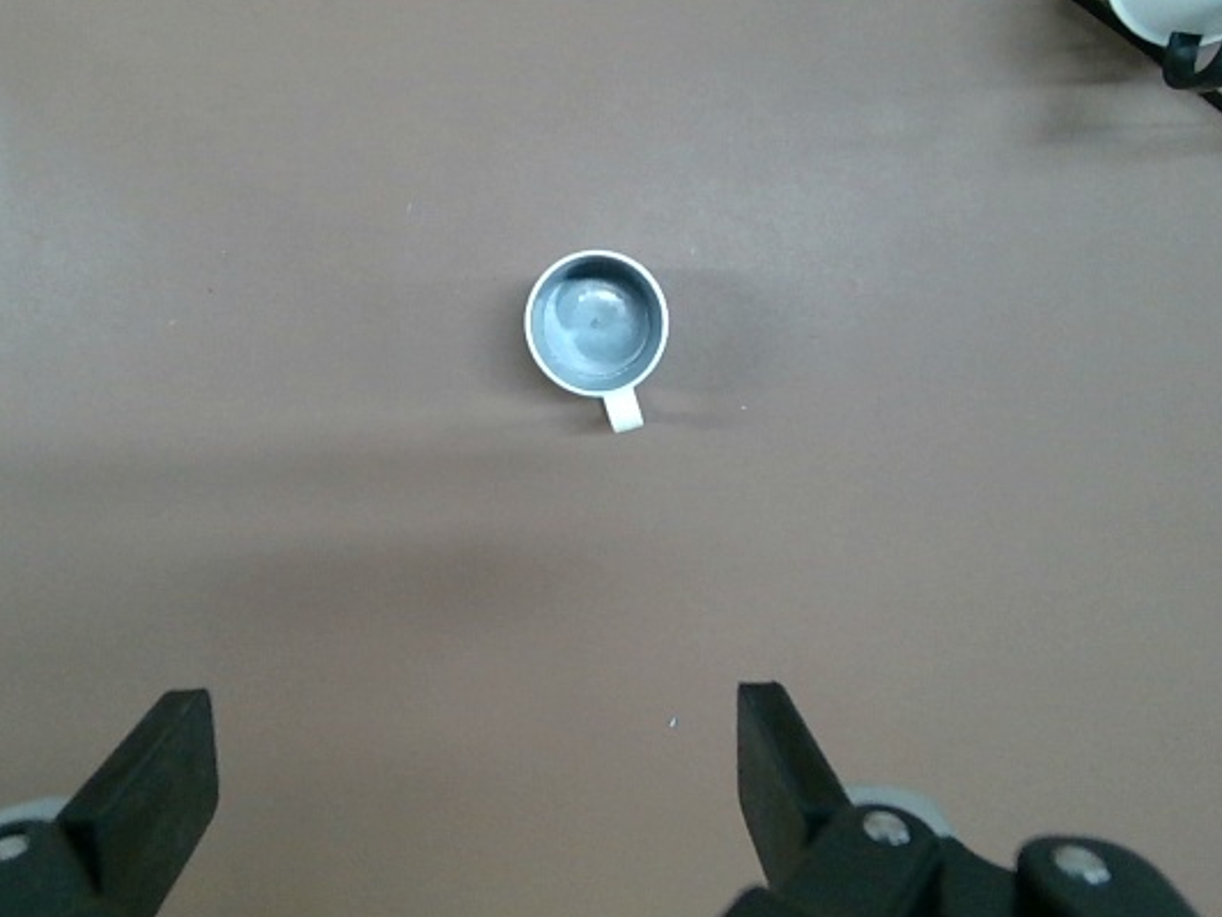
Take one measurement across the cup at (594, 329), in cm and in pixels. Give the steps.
Actual size: about 9.4 cm
Endpoints: (575, 392), (617, 254)
Apparent size = sqrt((617 - 575)^2 + (392 - 254)^2) = 144 px
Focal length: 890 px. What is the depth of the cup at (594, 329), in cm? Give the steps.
Distance from the camera = focal length * actual size / apparent size = 890 * 9.4 / 144 = 58.1 cm
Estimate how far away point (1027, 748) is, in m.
0.608
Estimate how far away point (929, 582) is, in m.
0.606
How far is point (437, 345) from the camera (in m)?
0.622
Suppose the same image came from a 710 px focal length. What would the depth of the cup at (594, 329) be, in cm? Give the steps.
Distance from the camera = focal length * actual size / apparent size = 710 * 9.4 / 144 = 46.3 cm
